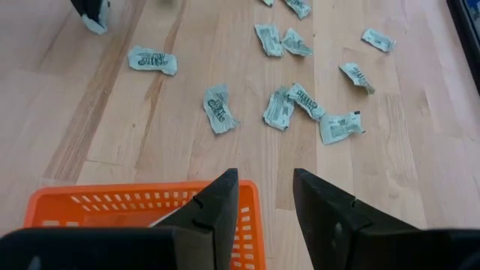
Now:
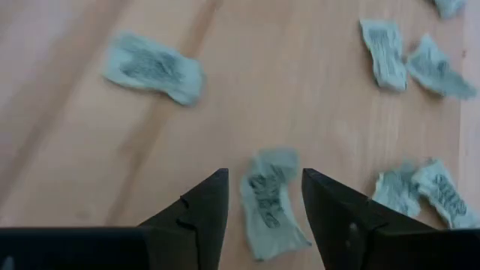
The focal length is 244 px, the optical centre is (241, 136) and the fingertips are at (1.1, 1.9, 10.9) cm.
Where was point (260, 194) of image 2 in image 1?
[213, 107]
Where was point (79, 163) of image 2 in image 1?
[127, 105]
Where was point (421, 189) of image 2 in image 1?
[290, 96]
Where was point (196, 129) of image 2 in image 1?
[178, 85]
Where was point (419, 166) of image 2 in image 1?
[290, 88]
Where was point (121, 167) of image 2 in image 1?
[146, 106]
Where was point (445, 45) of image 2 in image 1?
[302, 32]
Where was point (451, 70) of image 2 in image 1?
[304, 43]
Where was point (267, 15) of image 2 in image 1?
[204, 29]
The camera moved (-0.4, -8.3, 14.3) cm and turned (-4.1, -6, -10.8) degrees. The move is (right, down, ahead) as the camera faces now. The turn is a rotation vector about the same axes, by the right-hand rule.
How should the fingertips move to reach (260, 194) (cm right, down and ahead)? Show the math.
Same point in image 1: (213, 107)
Lens distortion: small
With the camera's turn undone = (213, 107) rotated by (4.1, 6, 10.8) degrees = (246, 87)
Shift in y = 87 - 194 = -107 px
Pixels from centre = 87 - 136 = -49 px
Depth = (focal length * move down - pixels from centre * move ahead) / shift = (244 * (-8.3) - (-49) * 14.3) / (-107) = (-2025.2 - (-700.7)) / (-107) = -1324.5 / (-107) = 12.4 cm
Right of the camera = (x - centre x) * depth / focal length = (260 - 241) * 12.4 / 244 = 1.0 cm
Down from the camera = (y - centre y) * depth / focal length = (194 - 136) * 12.4 / 244 = 2.9 cm
Offset = (right, down, depth) - fingertips = (1.0, 2.9, 12.4) - (1.1, 1.9, 10.9) = (-0.1, 1.0, 1.5) cm
Would closing now pinch that exact spot? maybe
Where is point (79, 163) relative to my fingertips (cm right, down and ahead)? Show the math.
Same point in image 1: (127, 105)
Lens distortion: small
With the camera's turn undone = (127, 105) rotated by (4.1, 6, 10.8) degrees = (164, 71)
Shift in y = 71 - 163 = -92 px
Pixels from centre = 71 - 136 = -65 px
Depth = (focal length * move down - pixels from centre * move ahead) / shift = (244 * (-8.3) - (-65) * 14.3) / (-92) = (-2025.2 - (-929.5)) / (-92) = -1095.7 / (-92) = 11.9 cm
Right of the camera = (x - centre x) * depth / focal length = (79 - 241) * 11.9 / 244 = -7.9 cm
Down from the camera = (y - centre y) * depth / focal length = (163 - 136) * 11.9 / 244 = 1.3 cm
Offset = (right, down, depth) - fingertips = (-7.9, 1.3, 11.9) - (1.1, 1.9, 10.9) = (-9.0, -0.6, 1.0) cm
Would closing now pinch that exact spot? no
